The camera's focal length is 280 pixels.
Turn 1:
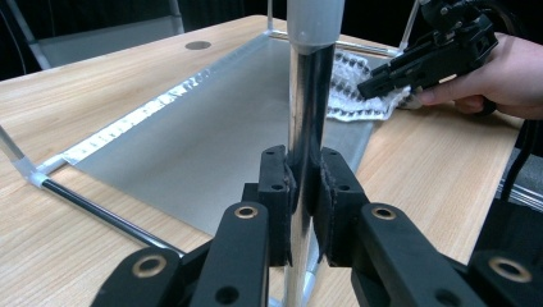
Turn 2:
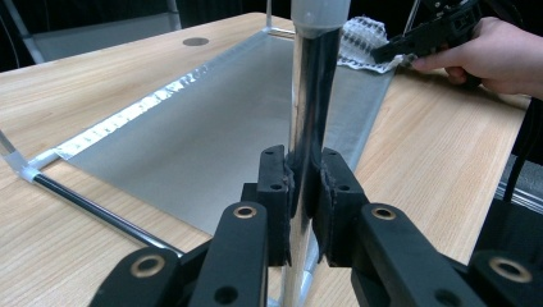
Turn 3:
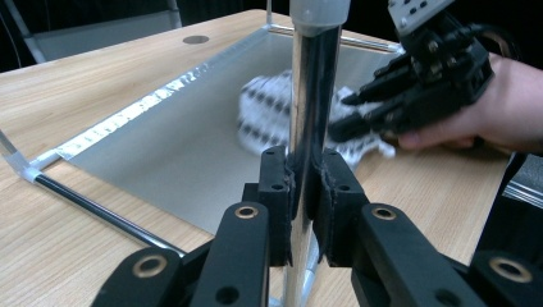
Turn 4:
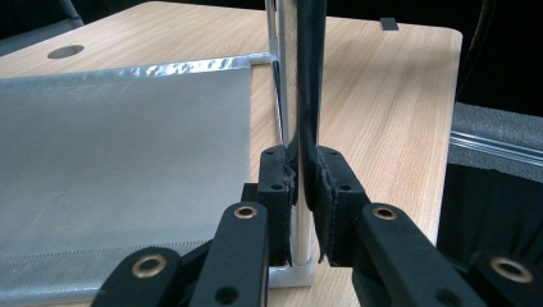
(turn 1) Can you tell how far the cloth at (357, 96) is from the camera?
around 35.3 cm
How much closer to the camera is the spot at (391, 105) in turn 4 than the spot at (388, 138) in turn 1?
5.0 cm
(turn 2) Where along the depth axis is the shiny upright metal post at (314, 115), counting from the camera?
around 8.0 cm
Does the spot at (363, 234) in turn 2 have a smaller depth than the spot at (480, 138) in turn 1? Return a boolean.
true
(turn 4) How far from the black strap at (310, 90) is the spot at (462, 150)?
around 129.3 cm
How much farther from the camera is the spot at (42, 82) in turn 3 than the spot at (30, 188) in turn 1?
14.3 cm
